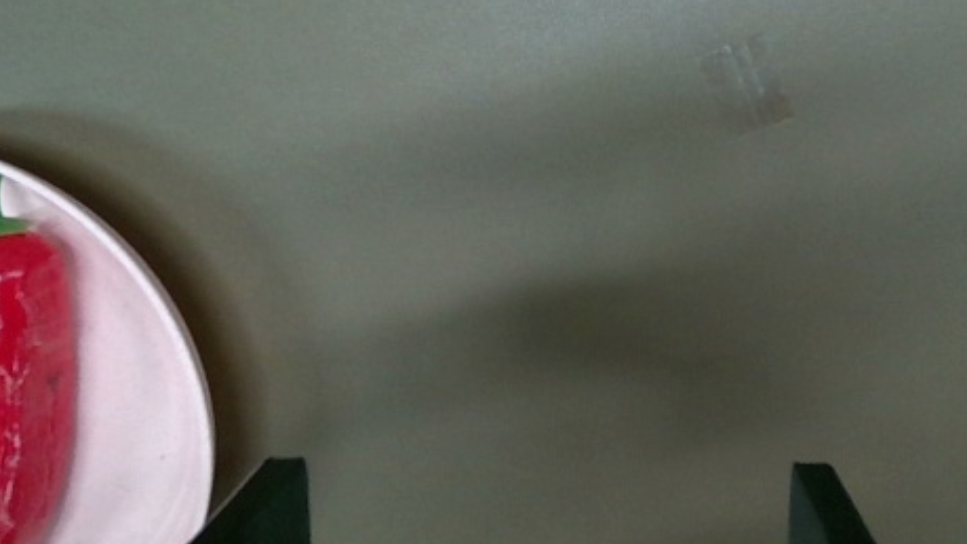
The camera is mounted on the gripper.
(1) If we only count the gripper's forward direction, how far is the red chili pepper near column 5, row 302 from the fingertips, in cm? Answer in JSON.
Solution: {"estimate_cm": 8.9}
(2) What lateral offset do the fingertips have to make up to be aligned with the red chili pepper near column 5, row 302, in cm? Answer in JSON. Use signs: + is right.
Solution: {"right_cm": -17.7}
